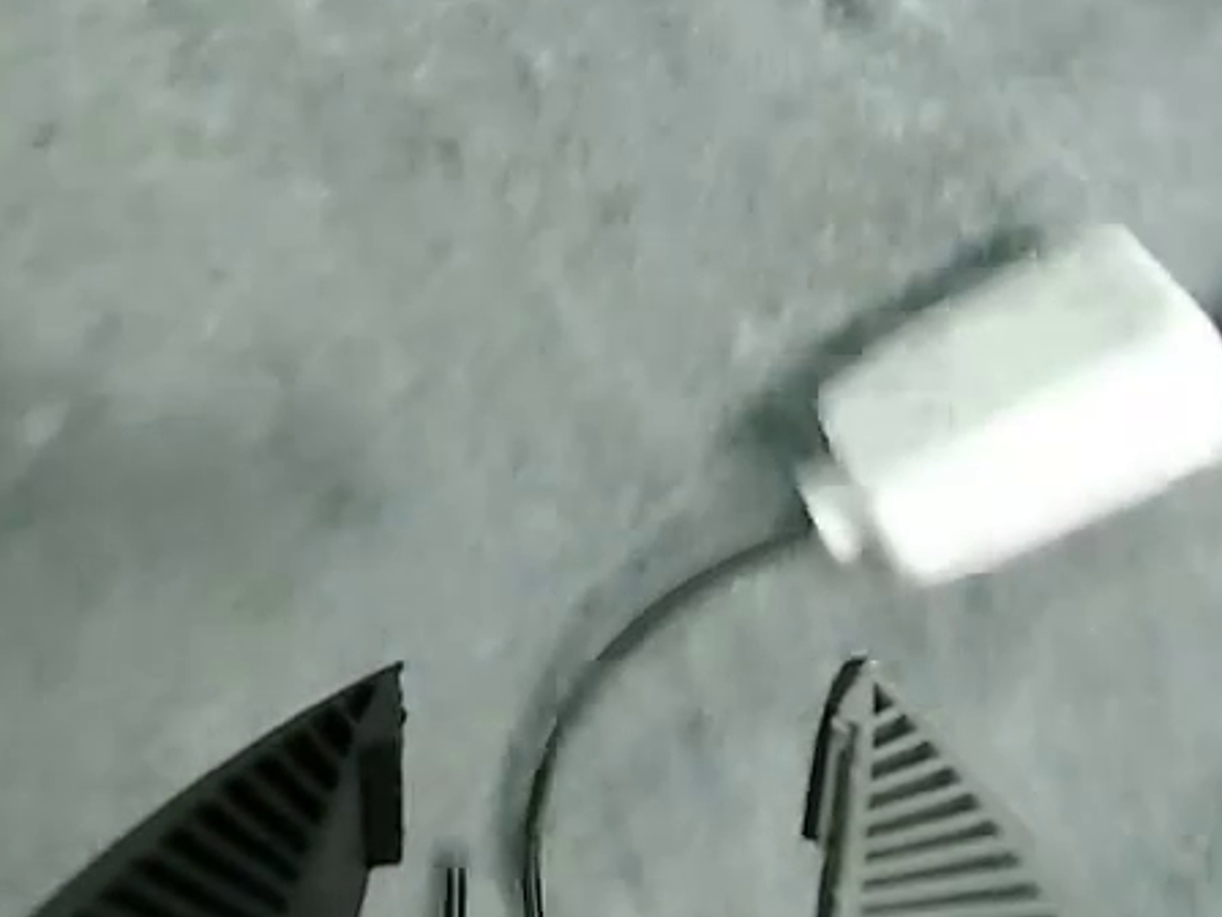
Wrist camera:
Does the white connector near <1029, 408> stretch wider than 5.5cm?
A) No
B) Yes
A
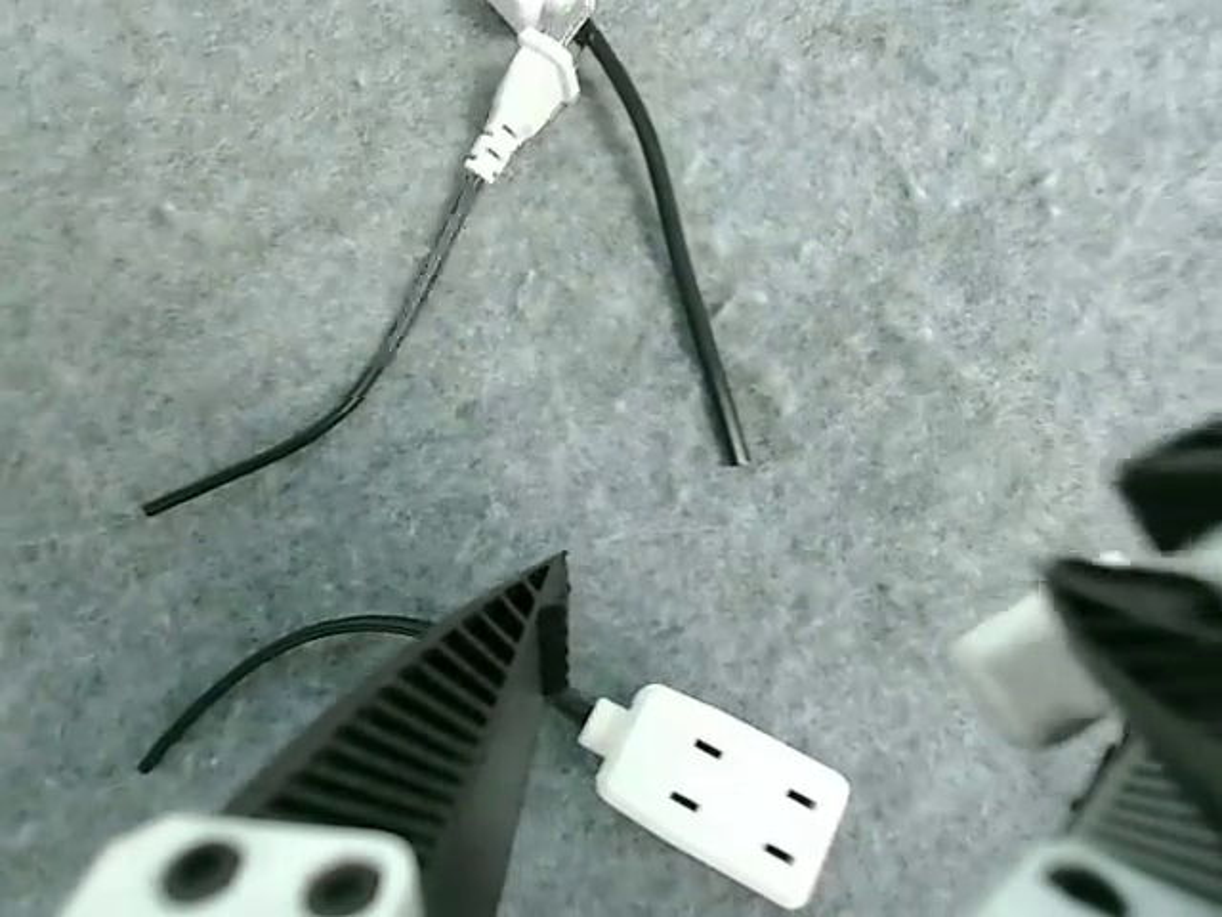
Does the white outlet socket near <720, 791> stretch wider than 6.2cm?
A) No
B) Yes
A
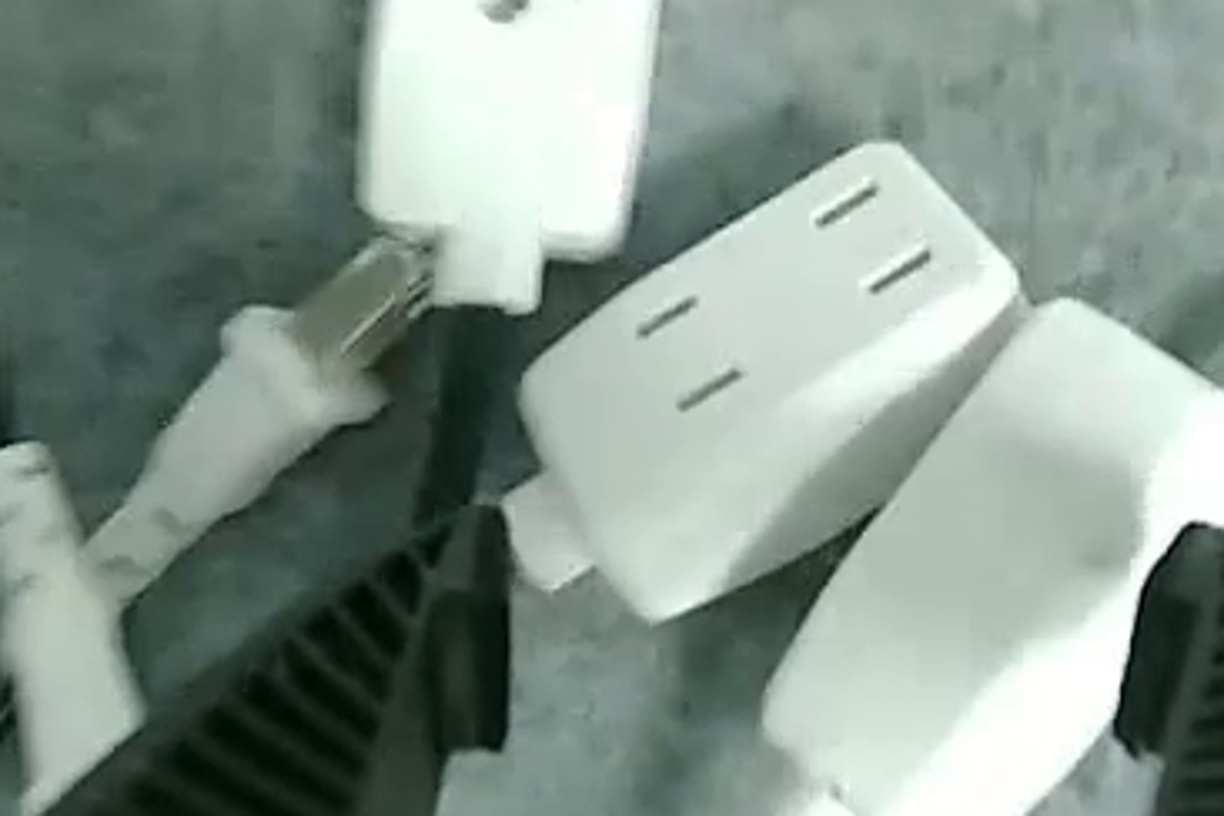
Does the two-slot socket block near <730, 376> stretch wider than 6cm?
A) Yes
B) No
B
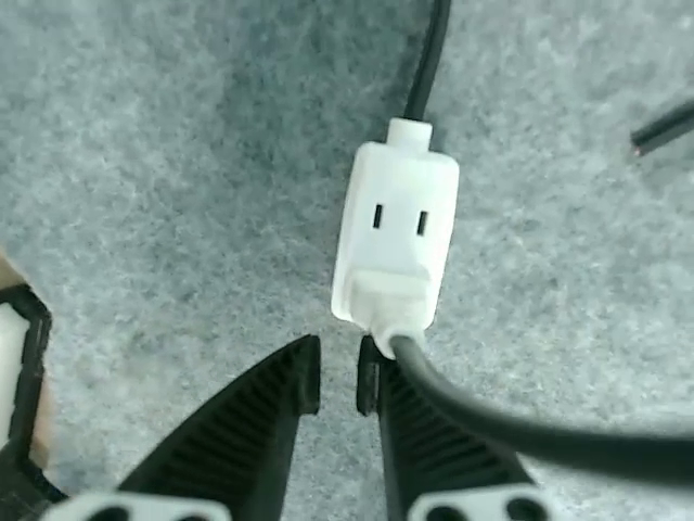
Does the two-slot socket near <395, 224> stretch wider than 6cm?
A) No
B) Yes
A
